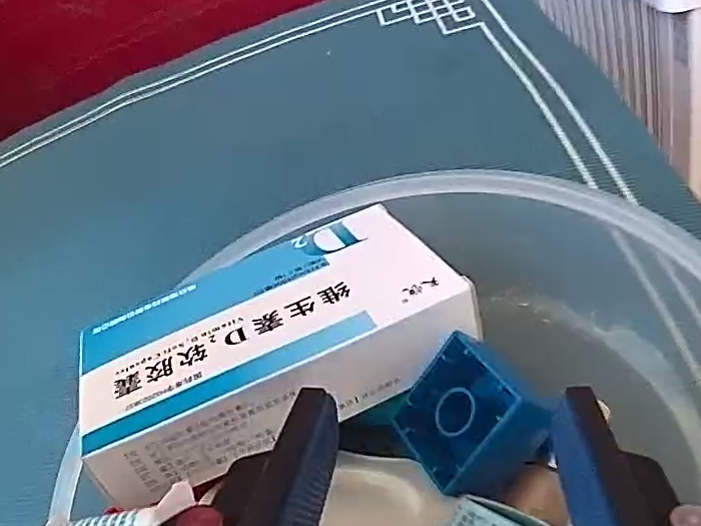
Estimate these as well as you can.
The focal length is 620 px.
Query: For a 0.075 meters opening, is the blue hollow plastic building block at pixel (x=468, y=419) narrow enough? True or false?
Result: true
